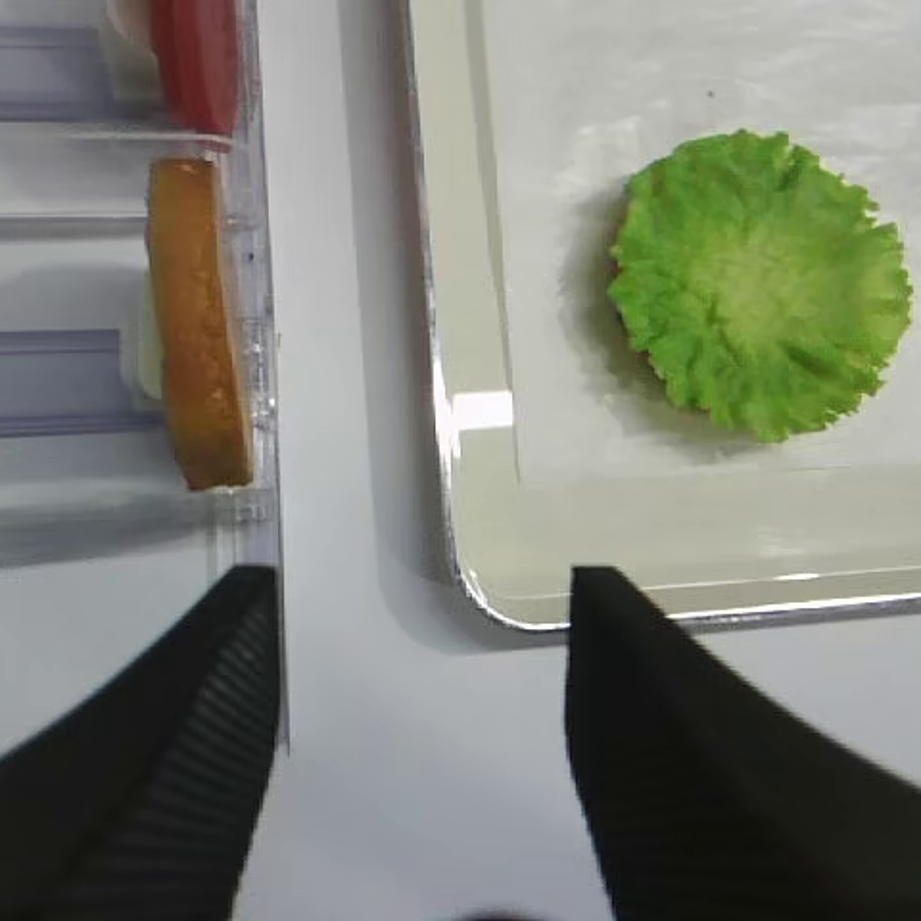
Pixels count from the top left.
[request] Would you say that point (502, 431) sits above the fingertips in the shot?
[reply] Yes.
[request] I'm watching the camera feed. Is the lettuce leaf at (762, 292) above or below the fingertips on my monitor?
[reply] The lettuce leaf at (762, 292) appears above the fingertips in the image.
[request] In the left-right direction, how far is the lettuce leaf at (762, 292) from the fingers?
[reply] Approximately 126 millimeters to the right.
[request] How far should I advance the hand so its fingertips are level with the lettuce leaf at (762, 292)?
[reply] Close to 235 millimeters.
